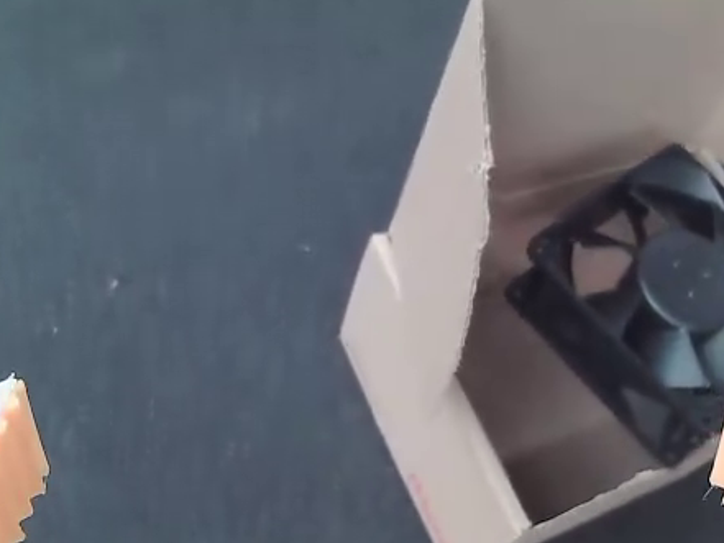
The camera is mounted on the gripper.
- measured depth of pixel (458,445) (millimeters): 326
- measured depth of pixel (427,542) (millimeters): 384
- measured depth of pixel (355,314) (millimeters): 397
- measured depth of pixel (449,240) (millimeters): 291
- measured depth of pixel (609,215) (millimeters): 358
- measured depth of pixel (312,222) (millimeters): 453
